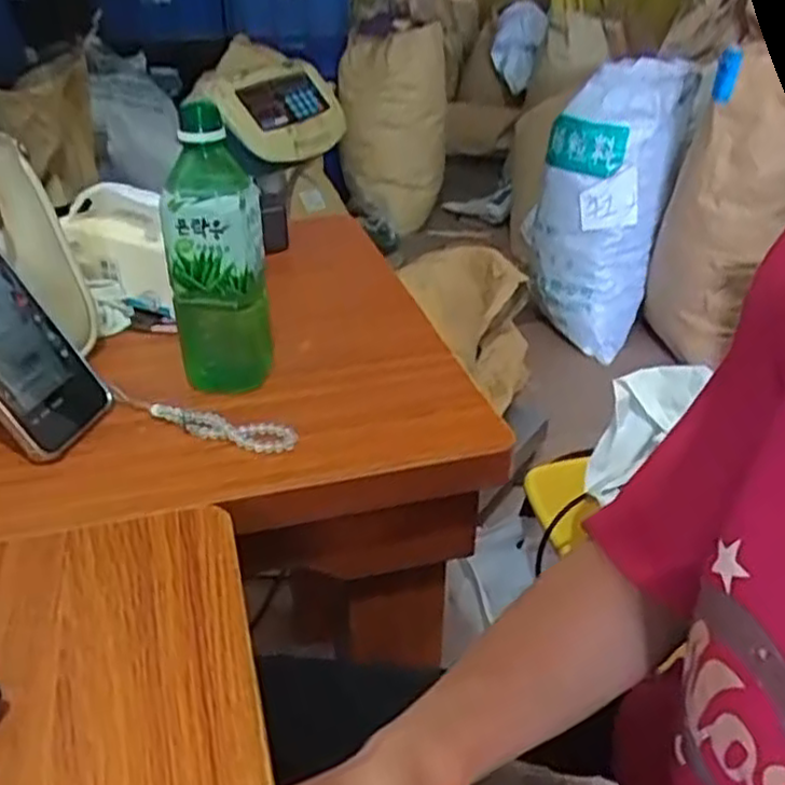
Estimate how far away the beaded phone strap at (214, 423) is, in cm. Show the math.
Endpoints: (114, 400), (297, 442)
Physical size ≈ 13.4 cm
Apparent size = √((297 − 114)² + (442 − 400)²) = 188 px
Focal length ≈ 770 px
Depth = focal length × physical size ÷ apparent size = 770 × 13.4 ÷ 188 = 54.9 cm
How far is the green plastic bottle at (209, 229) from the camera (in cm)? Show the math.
Endpoints: (200, 99), (227, 393)
Physical size ≈ 21.7 cm
Apparent size = √((227 − 200)² + (393 − 99)²) = 295 px
Depth = focal length × physical size ÷ apparent size = 770 × 21.7 ÷ 295 = 56.6 cm
